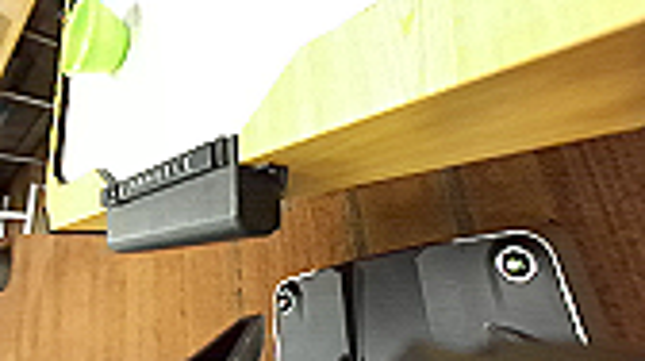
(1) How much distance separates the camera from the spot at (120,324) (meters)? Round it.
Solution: About 2.16 m
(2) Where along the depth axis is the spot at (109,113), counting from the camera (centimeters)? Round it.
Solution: About 46 cm
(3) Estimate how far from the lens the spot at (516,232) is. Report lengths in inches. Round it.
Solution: About 23 in
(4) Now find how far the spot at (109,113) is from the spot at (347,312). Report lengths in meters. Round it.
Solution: About 0.61 m
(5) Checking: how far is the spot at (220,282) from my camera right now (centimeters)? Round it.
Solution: About 154 cm
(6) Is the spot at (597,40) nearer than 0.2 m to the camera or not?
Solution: Yes
